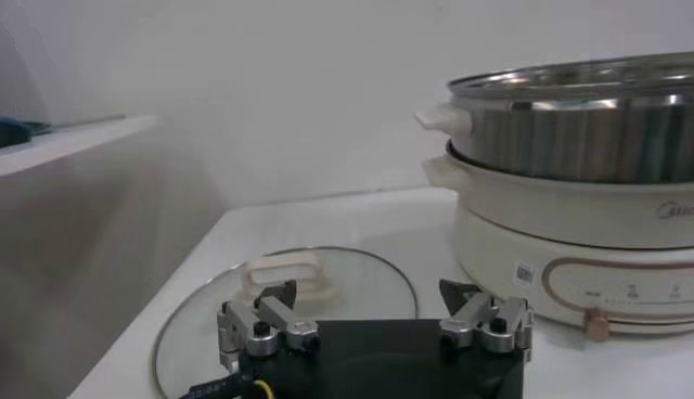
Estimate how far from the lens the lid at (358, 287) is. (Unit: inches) 16.7
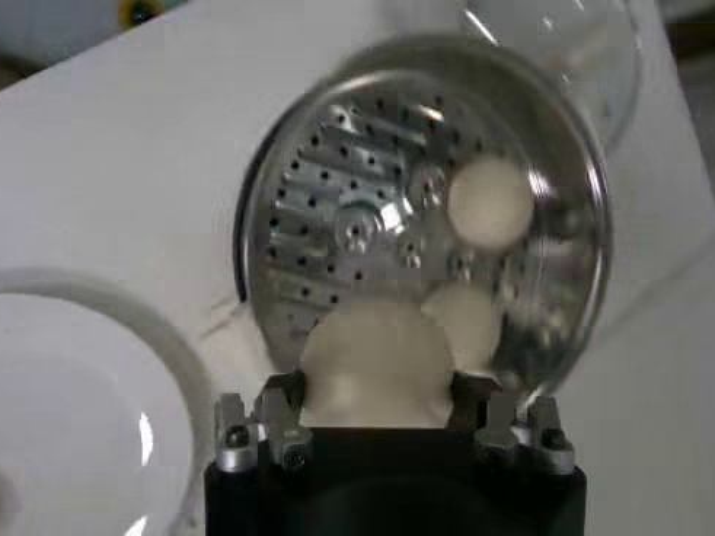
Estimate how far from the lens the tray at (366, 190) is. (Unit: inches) 14.9
